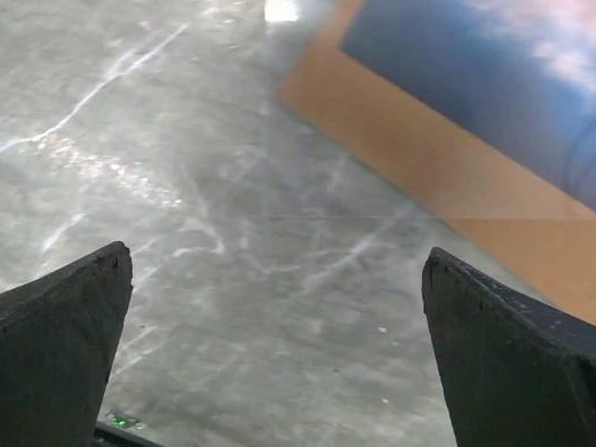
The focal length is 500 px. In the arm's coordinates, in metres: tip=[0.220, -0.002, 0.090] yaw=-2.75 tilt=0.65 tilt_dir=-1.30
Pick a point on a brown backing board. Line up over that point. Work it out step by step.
Brown backing board: at (593, 268)
Going straight down, the gripper lands at: (268, 190)
Offset right in the image ≈ 0.164 m
Offset up in the image ≈ -0.041 m
Image right, in the arm's axes = (cos(yaw), sin(yaw)) = (cos(-2.75), sin(-2.75)) = (-0.924, -0.382)
Image up, in the arm's axes = (-sin(yaw), cos(yaw)) = (0.382, -0.924)
Move = offset right × image right + offset up × image up = 0.164 × (-0.924, -0.382) + (-0.041) × (0.382, -0.924) = (-0.167, -0.025) m
Target = tip + move = (0.220, -0.002) + (-0.167, -0.025) = (0.053, -0.027) m
Length of the move = √((-0.167)² + (-0.025)²) = 0.169 m
Already lined up (within 0.02 m)? 0.169 ≥ 0.02, so no
